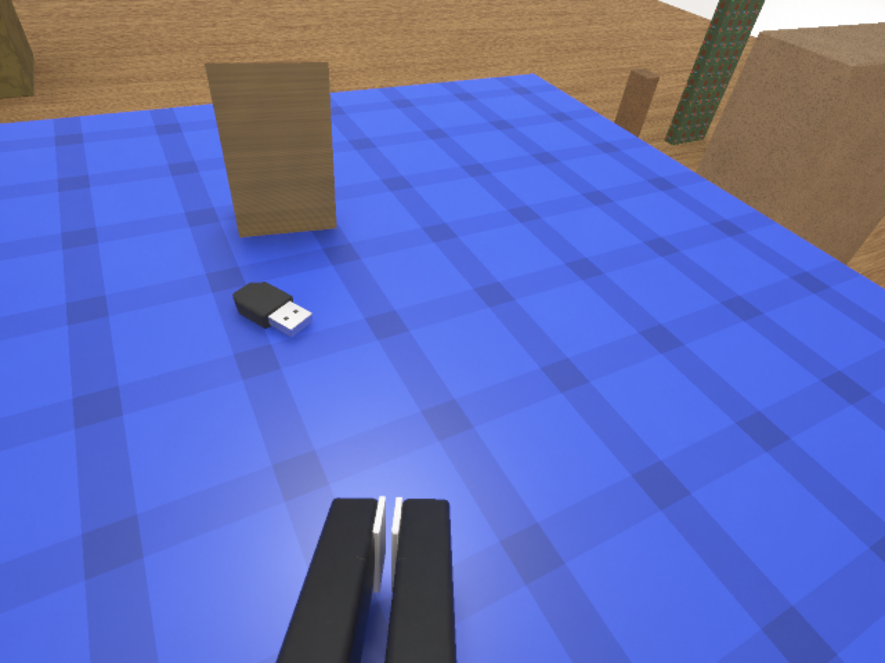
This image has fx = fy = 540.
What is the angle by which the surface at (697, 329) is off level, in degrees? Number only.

0

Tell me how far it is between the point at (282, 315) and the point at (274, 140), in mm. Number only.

77

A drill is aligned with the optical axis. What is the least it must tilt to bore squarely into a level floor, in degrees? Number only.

46

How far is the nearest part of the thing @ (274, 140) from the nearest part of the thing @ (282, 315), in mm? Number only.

42

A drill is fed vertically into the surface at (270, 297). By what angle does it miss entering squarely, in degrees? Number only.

0

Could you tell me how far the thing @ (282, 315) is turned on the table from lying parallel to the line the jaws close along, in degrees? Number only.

32

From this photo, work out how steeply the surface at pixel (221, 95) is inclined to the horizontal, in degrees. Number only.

90

